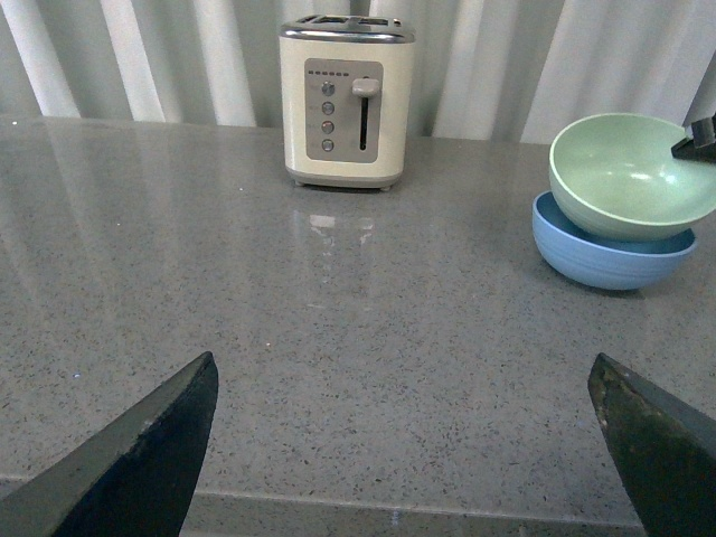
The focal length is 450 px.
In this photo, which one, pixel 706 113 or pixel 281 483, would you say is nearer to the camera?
pixel 281 483

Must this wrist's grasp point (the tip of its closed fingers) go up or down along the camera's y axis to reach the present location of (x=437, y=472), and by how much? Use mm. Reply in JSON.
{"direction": "down", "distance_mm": 85}

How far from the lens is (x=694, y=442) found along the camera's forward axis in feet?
0.24

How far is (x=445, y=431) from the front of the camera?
26.1cm

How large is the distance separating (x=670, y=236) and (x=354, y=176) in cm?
32.5

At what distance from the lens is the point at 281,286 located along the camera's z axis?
38.1cm

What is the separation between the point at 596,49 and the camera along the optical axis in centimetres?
70.5

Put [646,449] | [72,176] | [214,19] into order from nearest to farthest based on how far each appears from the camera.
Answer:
[646,449] < [72,176] < [214,19]

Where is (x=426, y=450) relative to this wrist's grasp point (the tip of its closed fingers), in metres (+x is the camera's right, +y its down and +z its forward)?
(0.030, 0.077, 0.148)

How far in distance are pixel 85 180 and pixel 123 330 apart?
1.149ft

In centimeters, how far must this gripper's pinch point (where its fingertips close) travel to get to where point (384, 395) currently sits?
18.9

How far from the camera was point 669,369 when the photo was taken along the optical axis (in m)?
0.31

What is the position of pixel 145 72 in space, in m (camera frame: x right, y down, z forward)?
(-0.362, -0.348, 0.758)

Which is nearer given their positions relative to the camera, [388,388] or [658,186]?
[388,388]

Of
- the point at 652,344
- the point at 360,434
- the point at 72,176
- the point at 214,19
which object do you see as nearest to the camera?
the point at 360,434

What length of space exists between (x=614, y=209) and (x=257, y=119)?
2.034ft

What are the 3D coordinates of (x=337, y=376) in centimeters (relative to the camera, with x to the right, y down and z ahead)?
(-1.3, 6.7, 29.5)

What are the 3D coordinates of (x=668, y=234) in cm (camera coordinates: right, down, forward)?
(24.5, -3.2, 34.8)

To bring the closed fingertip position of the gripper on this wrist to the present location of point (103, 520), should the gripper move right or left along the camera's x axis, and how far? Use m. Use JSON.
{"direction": "left", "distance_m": 0.045}

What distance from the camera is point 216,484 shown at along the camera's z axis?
0.23 m

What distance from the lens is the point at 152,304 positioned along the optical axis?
13.95 inches

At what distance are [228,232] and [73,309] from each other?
0.16m

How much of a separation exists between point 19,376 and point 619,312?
444 millimetres

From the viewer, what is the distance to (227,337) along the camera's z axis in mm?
325

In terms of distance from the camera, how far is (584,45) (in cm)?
69.3

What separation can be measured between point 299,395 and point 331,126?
1.083 feet
